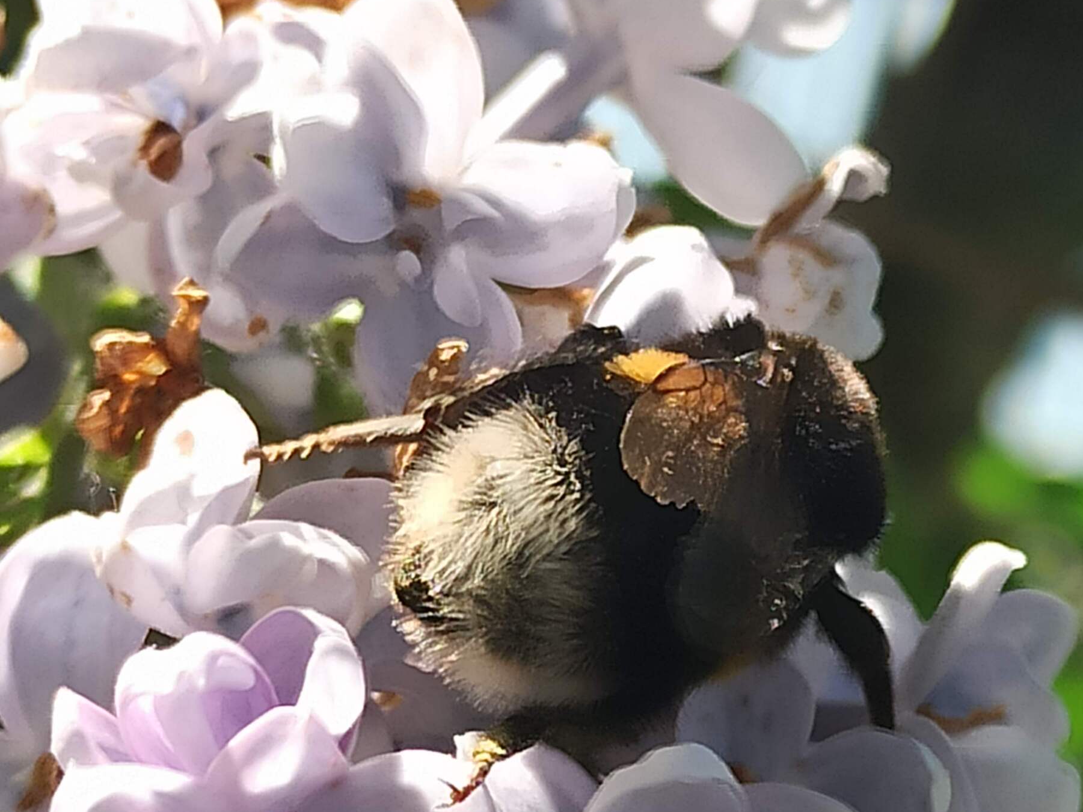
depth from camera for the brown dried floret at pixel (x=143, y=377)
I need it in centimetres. About 12.0 centimeters.
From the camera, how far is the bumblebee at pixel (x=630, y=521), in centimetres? About 10.7 centimeters.
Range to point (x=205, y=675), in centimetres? About 10.7 centimeters.
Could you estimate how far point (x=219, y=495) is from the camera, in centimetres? About 11.2 centimeters.
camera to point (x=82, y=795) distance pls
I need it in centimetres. About 10.4 centimeters.
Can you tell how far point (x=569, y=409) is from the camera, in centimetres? About 11.0 centimeters.
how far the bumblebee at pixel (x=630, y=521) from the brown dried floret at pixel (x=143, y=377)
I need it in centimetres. About 2.4 centimeters.
